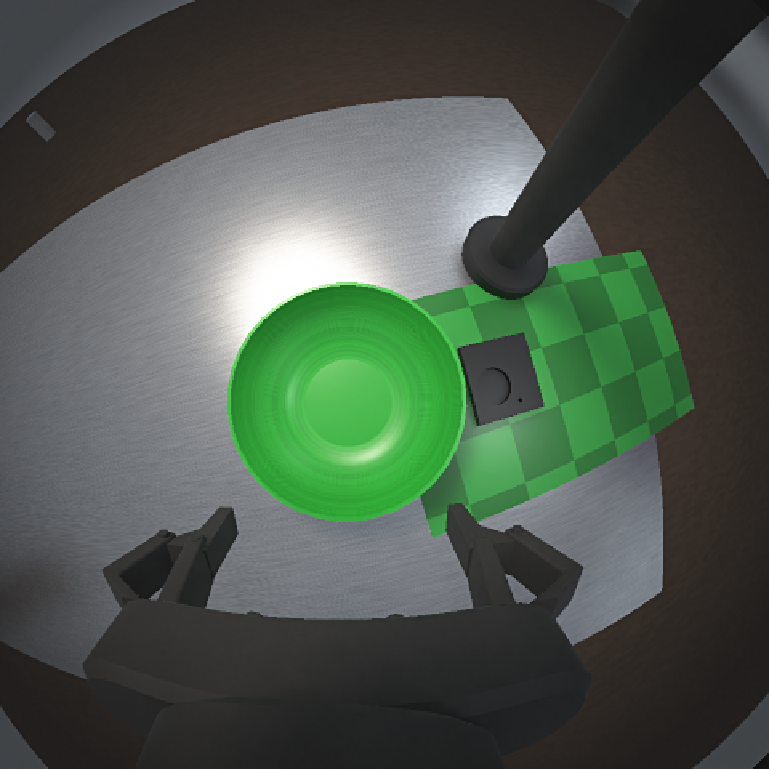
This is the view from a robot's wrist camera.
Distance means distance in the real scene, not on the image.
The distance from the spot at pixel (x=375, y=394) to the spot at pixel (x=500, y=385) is 11.7 cm.
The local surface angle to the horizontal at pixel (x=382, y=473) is 40°.
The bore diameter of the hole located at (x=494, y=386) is 3.4 cm.
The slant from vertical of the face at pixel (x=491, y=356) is 90°.
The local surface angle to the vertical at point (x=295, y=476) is 41°.
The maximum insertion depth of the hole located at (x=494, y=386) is 0.7 cm.
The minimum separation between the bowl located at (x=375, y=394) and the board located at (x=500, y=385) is 3.3 cm.
